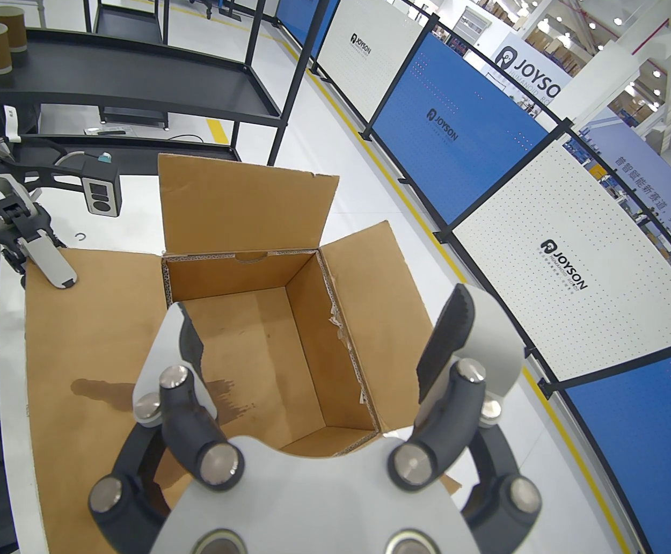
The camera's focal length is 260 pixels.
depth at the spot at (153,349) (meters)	0.089
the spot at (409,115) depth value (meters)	2.214
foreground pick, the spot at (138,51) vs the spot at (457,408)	spot at (457,408)
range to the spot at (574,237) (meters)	1.632
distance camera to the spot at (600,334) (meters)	1.611
